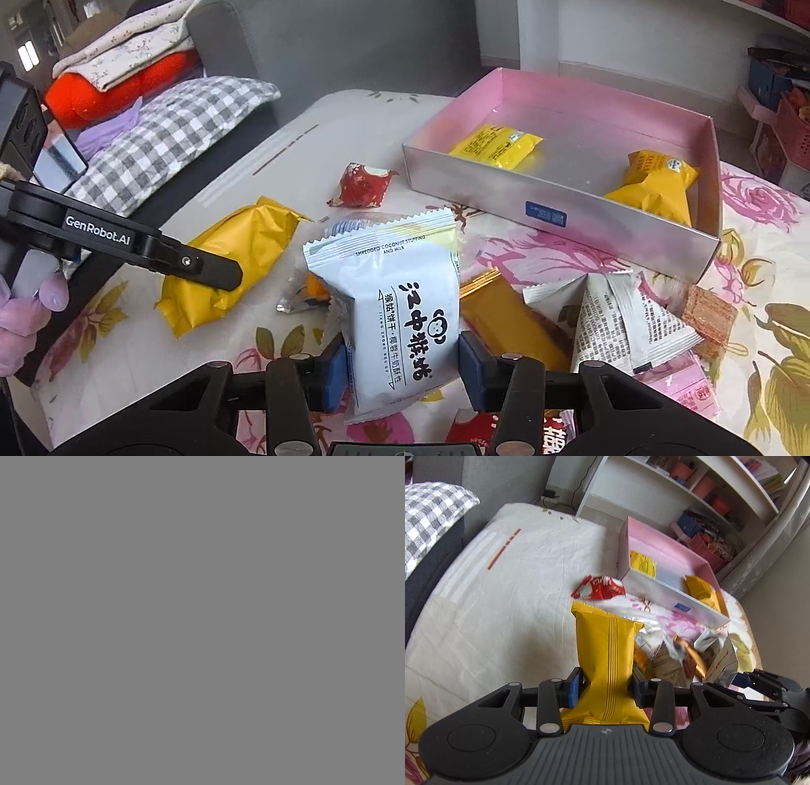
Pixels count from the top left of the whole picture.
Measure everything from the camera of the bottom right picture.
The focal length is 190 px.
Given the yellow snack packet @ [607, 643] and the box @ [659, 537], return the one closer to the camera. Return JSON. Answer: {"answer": "yellow snack packet"}
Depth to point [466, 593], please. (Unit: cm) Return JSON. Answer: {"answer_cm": 19.1}
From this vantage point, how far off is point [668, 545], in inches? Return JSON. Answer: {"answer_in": 17.0}
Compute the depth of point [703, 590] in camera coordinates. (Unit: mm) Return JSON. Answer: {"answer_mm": 357}
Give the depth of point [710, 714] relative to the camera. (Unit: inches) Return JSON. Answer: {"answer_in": 2.4}
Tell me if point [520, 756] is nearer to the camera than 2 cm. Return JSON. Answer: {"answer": false}
